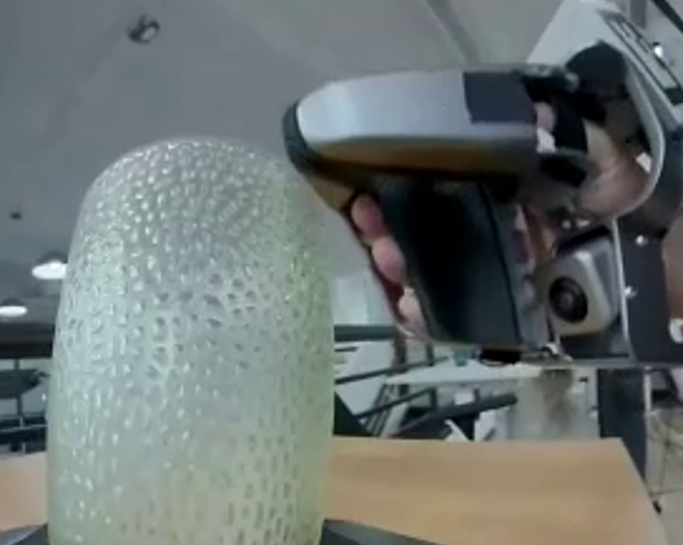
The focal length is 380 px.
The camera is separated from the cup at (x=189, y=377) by 0.07 meters.
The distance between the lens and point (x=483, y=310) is 0.16 meters.
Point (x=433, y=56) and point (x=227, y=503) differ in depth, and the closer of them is point (x=227, y=503).
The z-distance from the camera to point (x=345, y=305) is 6.36 meters.
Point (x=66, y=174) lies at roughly 3.16 meters from the camera.
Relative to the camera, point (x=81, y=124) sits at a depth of 2.75 meters.
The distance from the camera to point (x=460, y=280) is 0.16 meters.
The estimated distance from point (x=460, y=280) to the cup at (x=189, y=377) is 0.12 meters.
